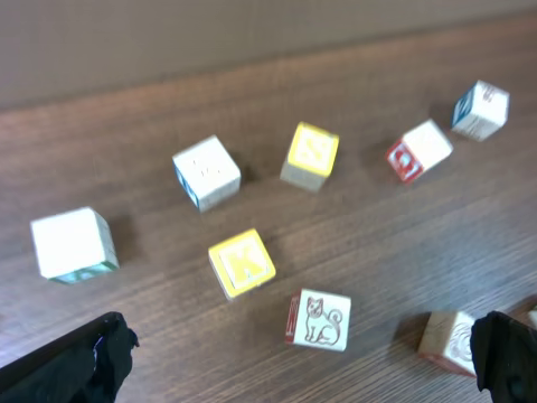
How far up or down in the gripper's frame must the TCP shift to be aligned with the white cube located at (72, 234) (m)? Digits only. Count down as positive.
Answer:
0.029
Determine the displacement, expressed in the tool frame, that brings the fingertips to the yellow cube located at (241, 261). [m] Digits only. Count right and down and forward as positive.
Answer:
(-0.038, 0.050, 0.103)
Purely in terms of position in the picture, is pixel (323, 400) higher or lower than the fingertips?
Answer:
lower
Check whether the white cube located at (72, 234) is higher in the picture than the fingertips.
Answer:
yes
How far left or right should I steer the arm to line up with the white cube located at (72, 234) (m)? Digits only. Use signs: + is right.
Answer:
-0.126
